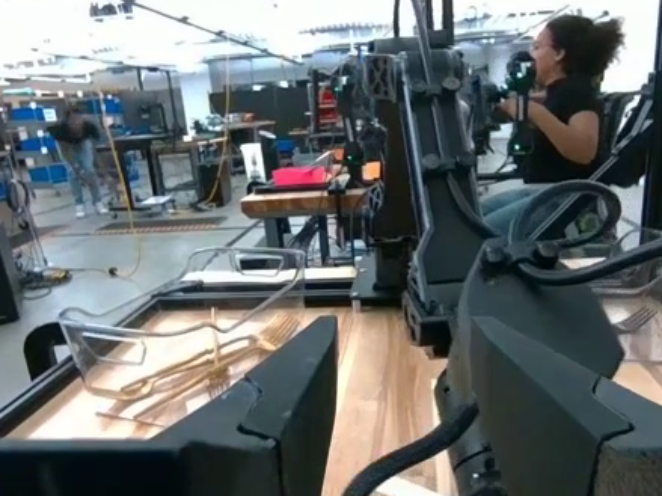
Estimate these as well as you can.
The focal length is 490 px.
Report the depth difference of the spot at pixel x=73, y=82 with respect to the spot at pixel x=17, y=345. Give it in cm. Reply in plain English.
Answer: The spot at pixel x=73, y=82 is 216 cm farther back.
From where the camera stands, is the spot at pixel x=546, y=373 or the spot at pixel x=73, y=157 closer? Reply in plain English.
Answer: The spot at pixel x=546, y=373 is nearer.
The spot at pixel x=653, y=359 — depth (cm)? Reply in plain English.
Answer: Roughly 50 cm from the viewpoint.
